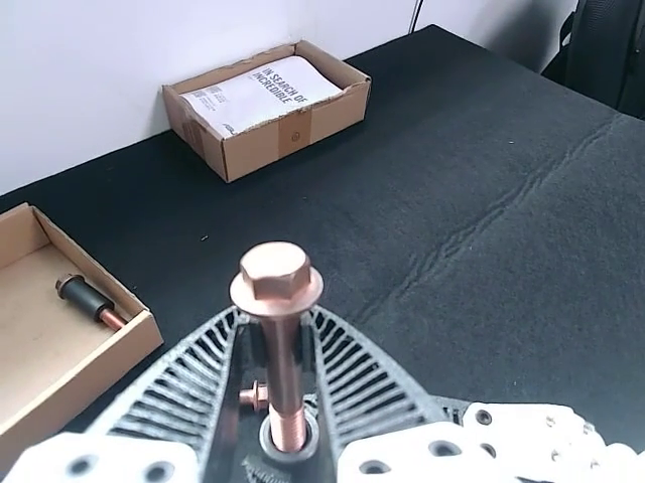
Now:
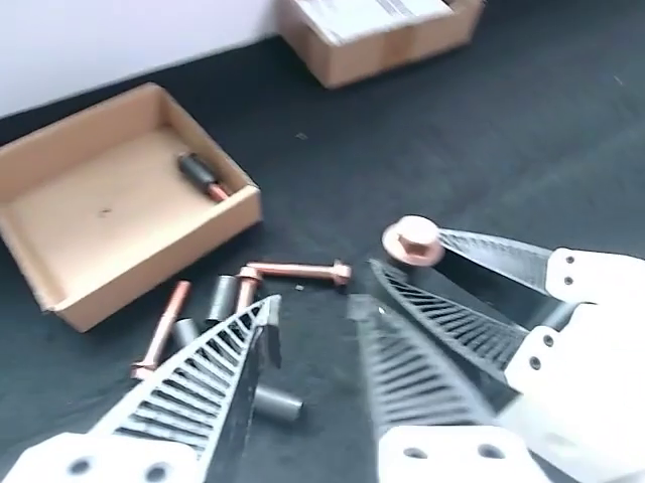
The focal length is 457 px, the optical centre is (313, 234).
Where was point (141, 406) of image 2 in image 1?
on the gripper
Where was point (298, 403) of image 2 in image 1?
out of view
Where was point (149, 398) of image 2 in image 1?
on the gripper
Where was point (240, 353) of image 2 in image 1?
on the gripper
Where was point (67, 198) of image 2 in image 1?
out of view
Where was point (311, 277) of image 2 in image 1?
hidden
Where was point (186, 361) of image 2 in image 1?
on the gripper
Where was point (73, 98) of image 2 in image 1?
out of view
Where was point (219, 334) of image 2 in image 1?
on the gripper
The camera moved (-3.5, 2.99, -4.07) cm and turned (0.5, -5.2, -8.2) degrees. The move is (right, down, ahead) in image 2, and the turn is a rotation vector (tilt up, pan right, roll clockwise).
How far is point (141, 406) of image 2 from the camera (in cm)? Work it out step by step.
Match in image 1: it moves with the camera, so can't triangulate
Depth ≈ 8.7 cm
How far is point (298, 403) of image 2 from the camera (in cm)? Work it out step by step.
Match in image 1: out of view, so can't triangulate
Depth ≈ 28.9 cm
